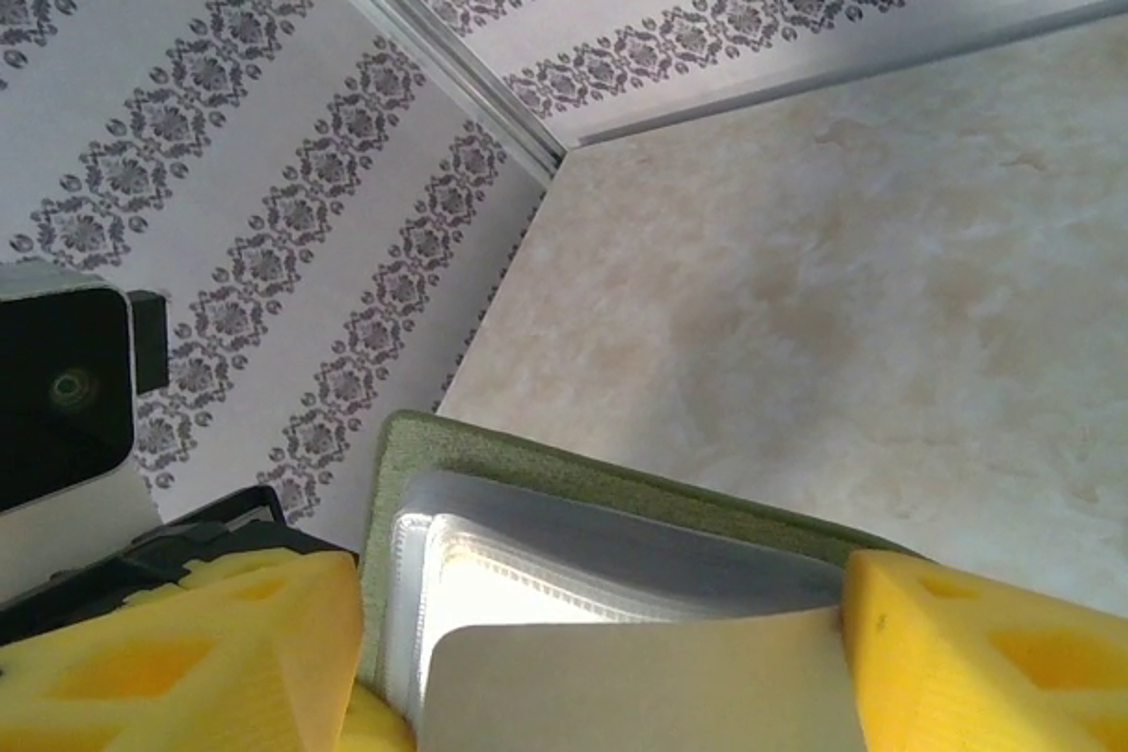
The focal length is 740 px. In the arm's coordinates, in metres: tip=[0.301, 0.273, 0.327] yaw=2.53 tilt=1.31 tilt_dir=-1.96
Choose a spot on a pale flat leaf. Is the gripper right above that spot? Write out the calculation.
Pale flat leaf: pixel (633, 687)
Where the gripper would land: (601, 589)
Error right in the image ≈ 0.003 m
Error up in the image ≈ -0.013 m
Image right, in the arm's axes = (cos(yaw), sin(yaw)) = (cos(2.53), sin(2.53)) = (-0.819, 0.574)
Image up, in the arm's axes = (-sin(yaw), cos(yaw)) = (-0.574, -0.819)
Move = error right × image right + error up × image up = 0.003 × (-0.819, 0.574) + (-0.013) × (-0.574, -0.819) = (0.005, 0.012) m
New position = tip + move = (0.301, 0.273) + (0.005, 0.012) = (0.306, 0.285) m
Length of the move = √(0.005² + 0.012²) = 0.013 m
Lined up (within 0.02 m)? 0.013 < 0.02, so yes
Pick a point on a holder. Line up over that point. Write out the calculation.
Holder: pixel (561, 473)
Where the gripper would land: (601, 589)
Error right in the image ≈ -0.004 m
Error up in the image ≈ 0.016 m
Image right, in the arm's axes = (cos(yaw), sin(yaw)) = (cos(2.53), sin(2.53)) = (-0.819, 0.574)
Image up, in the arm's axes = (-sin(yaw), cos(yaw)) = (-0.574, -0.819)
Move = error right × image right + error up × image up = -0.004 × (-0.819, 0.574) + 0.016 × (-0.574, -0.819) = (-0.006, -0.015) m
New position = tip + move = (0.301, 0.273) + (-0.006, -0.015) = (0.295, 0.258) m
Length of the move = √((-0.006)² + (-0.015)²) = 0.016 m
Already lined up (within 0.02 m)? 0.016 < 0.02, so yes
